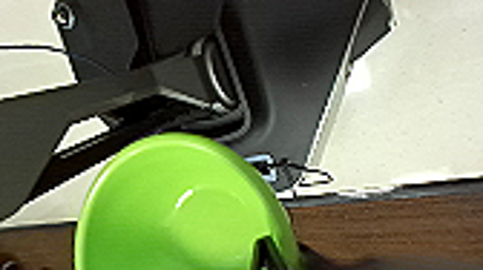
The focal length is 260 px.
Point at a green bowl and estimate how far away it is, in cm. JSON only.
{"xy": [182, 211], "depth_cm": 19.6}
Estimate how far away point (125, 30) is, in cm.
53.3
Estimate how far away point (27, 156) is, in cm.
18.6
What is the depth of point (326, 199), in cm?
80.6
